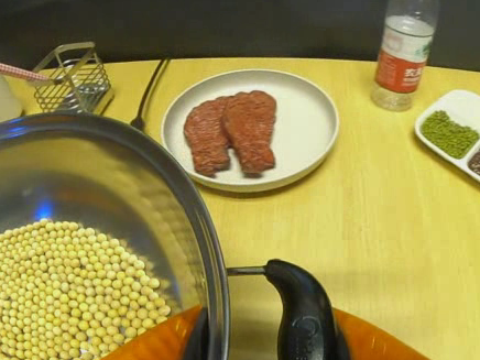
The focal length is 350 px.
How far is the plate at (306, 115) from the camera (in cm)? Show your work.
Physical size ≈ 20.6 cm
Edge pixels: (161, 131), (337, 131)
Apparent size = 337 - 161 = 176 px
Depth = focal length * physical size / apparent size = 350 * 20.6 / 176 = 41.0 cm
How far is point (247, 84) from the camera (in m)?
0.47
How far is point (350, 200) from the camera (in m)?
0.35
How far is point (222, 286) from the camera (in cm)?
13.0
